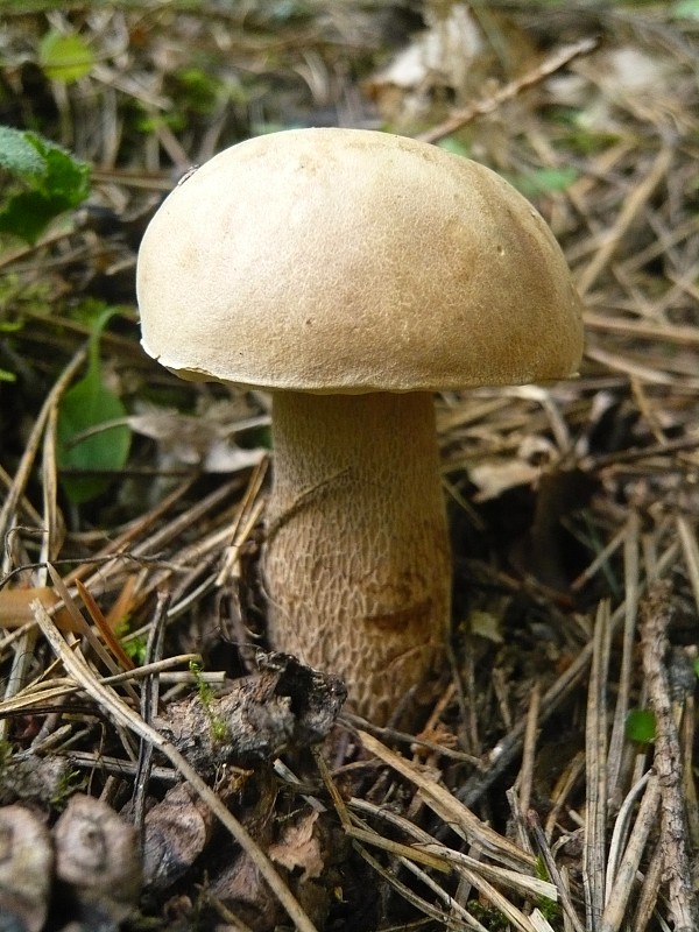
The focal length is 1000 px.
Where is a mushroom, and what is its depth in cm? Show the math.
Position in the image: (357, 361)
Endpoints: (333, 128), (380, 720)
Size in the image = √((380 − 333)² + (720 − 128)²) = 594 px
Physical size ≈ 8.2 cm
Distance from the camera = focal length × physical size ÷ size in the image = 1000 × 8.2 ÷ 594 = 13.8 cm
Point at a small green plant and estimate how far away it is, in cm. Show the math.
Position in the image: (92, 429)
Endpoints: (85, 501), (108, 308)
Size in the image = √((108 − 85)² + (501 − 308)²) = 194 px
Physical size ≈ 3.7 cm
Distance from the camera = focal length × physical size ÷ size in the image = 1000 × 3.7 ÷ 194 = 19.1 cm
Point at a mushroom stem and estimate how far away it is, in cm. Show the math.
Position in the image: (358, 541)
Endpoints: (346, 396), (374, 720)
Size in the image = √((374 − 346)² + (720 − 396)²) = 325 px
Physical size ≈ 5.5 cm
Distance from the camera = focal length × physical size ÷ size in the image = 1000 × 5.5 ÷ 325 = 16.9 cm
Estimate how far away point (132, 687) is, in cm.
15.1
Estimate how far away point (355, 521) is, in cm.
16.5
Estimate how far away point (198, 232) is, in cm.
13.7
